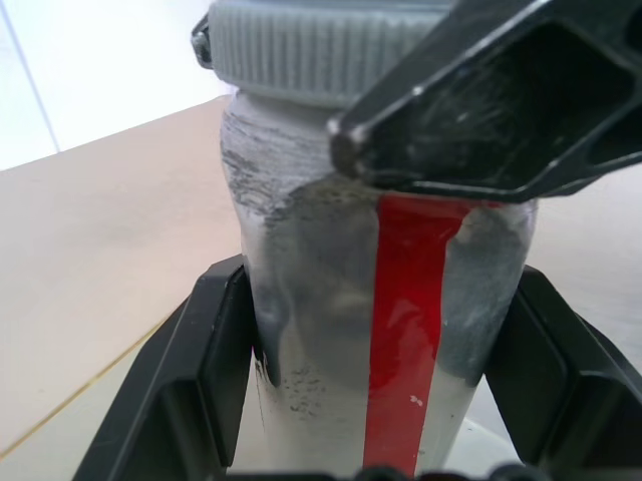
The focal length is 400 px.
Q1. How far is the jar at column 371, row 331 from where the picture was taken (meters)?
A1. 0.063 m

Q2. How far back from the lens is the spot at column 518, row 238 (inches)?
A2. 2.4 in

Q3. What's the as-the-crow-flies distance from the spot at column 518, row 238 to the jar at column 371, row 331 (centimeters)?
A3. 2.6 cm

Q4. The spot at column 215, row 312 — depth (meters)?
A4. 0.070 m

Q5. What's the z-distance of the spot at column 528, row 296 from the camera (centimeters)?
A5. 7.0 cm

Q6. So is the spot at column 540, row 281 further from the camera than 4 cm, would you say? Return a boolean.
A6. True

